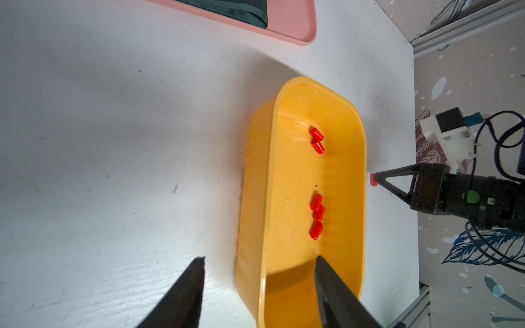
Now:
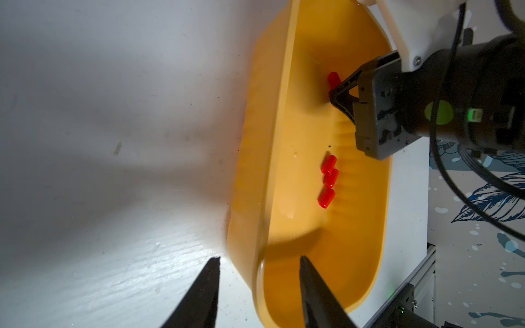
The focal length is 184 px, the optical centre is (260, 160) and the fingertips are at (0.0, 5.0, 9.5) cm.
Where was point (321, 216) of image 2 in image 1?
[312, 248]
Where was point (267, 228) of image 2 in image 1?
[267, 257]
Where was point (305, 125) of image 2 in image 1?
[294, 168]
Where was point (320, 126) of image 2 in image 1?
[306, 169]
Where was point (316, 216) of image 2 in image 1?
[309, 248]
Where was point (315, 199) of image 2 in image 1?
[306, 233]
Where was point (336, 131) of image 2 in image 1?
[320, 172]
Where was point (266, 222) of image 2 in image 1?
[266, 251]
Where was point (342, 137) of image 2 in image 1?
[326, 177]
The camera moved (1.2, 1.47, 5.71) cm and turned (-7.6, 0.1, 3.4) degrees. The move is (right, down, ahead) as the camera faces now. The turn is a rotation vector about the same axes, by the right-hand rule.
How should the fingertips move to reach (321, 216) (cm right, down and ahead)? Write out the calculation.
Match in image 1: (312, 248)
Lens distortion: small
Without the rotation = (312, 248) rotated by (7.6, -0.1, -3.4) degrees = (313, 217)
Parallax in x = 313 − 321 = -8 px, too small to triangulate
Depth by eye ≈ 21.0 cm
Right of the camera ≈ 7.0 cm
Down from the camera ≈ 6.0 cm
Offset = (right, down, depth) − fingertips = (7.0, 6.0, 21.0) − (0.0, 5.0, 9.5) = (7.0, 1.0, 11.5) cm
If I closed now, would that point be between the fingertips? no
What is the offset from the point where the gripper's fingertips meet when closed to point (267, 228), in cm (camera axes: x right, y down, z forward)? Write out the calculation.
Match in image 1: (267, 257)
Lens distortion: small, but non-square pixels can throw off triangulation
Depth by eye ≈ 9.7 cm
Right of the camera ≈ 0.4 cm
Down from the camera ≈ 3.3 cm
Offset = (right, down, depth) − fingertips = (0.4, 3.3, 9.7) − (0.0, 5.0, 9.5) = (0.4, -1.7, 0.2) cm
If I closed now, would that point be between the fingertips? maybe
